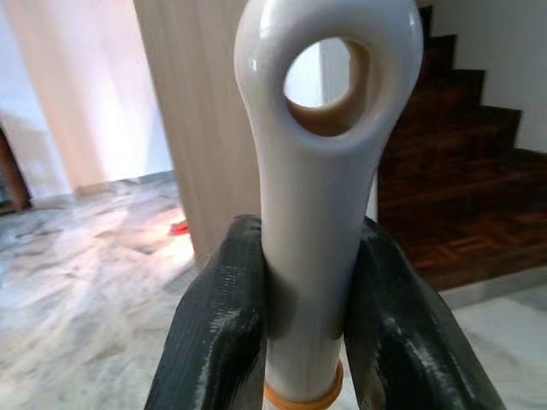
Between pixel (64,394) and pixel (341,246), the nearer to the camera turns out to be pixel (341,246).
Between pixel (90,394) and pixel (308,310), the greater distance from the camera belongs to pixel (90,394).
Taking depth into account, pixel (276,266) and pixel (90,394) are 126 centimetres apart.
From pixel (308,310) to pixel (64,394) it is 131 centimetres.
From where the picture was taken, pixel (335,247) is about 7 centimetres away.
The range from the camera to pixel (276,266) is 7 centimetres.
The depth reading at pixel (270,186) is 7 centimetres.
